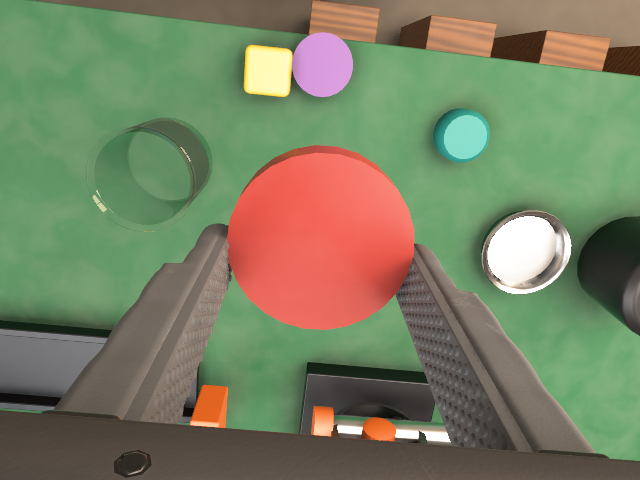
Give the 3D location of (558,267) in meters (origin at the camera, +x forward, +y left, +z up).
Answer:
(0.569, -0.269, -0.031)

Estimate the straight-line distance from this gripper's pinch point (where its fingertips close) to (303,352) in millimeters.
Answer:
429

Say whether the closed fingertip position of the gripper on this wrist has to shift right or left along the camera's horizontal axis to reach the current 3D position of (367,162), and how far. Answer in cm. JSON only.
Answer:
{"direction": "right", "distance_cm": 1.9}

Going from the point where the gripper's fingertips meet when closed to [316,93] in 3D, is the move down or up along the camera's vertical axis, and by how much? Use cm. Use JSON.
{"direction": "up", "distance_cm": 15.5}

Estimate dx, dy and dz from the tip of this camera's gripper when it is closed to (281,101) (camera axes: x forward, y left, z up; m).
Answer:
(0.312, 0.038, 0.152)

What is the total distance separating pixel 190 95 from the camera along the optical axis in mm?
516

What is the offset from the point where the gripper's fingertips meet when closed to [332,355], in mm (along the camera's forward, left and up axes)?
(411, -17, -133)

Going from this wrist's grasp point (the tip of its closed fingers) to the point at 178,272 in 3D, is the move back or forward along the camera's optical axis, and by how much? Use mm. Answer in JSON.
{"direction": "back", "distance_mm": 56}

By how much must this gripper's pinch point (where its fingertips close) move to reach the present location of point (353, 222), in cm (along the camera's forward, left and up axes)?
(-2.3, -1.4, 1.5)

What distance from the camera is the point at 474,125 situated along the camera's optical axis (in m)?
0.506

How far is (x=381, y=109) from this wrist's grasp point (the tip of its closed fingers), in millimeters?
354

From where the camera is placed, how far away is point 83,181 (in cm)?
54.2

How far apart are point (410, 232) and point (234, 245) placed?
2.58 inches

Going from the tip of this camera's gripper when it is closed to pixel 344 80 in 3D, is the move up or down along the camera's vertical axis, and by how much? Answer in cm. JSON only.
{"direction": "up", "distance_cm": 16.7}

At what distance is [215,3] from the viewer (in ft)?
3.744

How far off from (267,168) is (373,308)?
0.068 m

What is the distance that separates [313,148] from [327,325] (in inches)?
2.71

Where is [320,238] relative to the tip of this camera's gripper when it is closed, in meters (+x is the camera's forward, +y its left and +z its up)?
(-0.021, -0.002, 0.009)

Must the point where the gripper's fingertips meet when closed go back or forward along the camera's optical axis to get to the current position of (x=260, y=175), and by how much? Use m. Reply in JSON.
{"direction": "back", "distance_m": 0.029}

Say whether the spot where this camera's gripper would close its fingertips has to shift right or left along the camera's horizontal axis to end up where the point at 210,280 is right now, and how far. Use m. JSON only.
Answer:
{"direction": "left", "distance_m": 0.032}
